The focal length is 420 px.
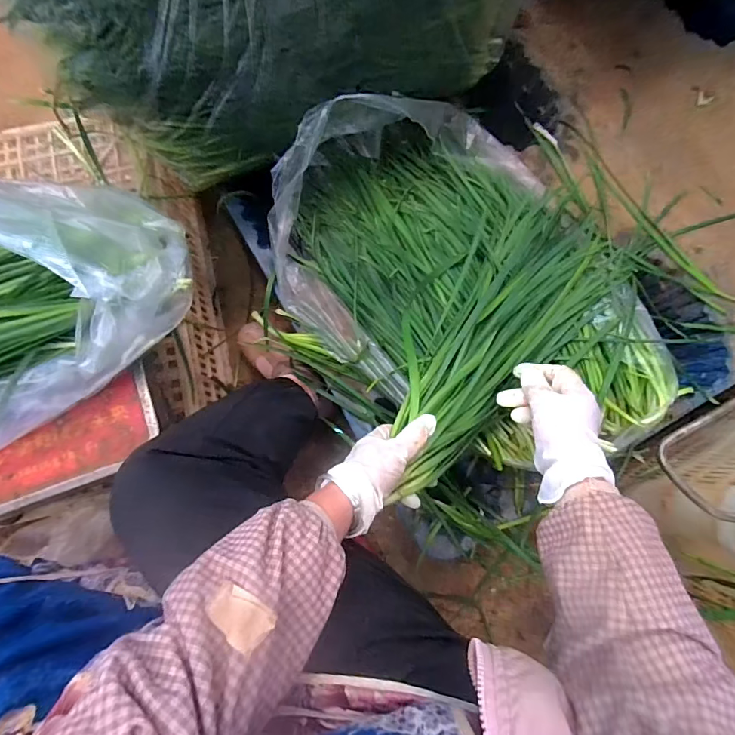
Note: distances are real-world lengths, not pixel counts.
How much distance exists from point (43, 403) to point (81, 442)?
9.9 centimetres

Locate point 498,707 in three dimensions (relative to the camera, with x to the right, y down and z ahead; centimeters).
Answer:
(6.8, 17.8, 22.1)

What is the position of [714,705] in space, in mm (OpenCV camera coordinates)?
(202, 197, 246)

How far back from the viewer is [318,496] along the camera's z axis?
364 mm

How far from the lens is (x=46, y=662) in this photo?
1.132 feet

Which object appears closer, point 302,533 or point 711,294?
point 302,533

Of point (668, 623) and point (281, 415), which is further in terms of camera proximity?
point (281, 415)

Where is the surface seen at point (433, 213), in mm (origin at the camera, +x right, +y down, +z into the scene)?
(96, -224, 613)

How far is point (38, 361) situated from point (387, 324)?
39.5 centimetres

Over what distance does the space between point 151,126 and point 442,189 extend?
394mm

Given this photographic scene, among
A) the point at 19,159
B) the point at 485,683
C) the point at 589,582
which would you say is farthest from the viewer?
the point at 19,159

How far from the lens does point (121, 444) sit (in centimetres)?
47.5

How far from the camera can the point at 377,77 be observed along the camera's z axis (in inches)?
22.13

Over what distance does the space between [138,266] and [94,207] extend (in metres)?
0.081

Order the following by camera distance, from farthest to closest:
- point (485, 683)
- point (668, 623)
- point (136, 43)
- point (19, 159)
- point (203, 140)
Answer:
1. point (19, 159)
2. point (203, 140)
3. point (136, 43)
4. point (668, 623)
5. point (485, 683)

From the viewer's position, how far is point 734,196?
678 mm

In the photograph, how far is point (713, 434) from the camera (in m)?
0.640

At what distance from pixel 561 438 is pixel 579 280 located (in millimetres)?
251

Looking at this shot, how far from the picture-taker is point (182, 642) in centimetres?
23.9

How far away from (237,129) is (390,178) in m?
0.231

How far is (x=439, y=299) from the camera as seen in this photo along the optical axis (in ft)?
1.860

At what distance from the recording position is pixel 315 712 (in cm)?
30.3

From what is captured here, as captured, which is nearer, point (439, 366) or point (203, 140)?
point (439, 366)
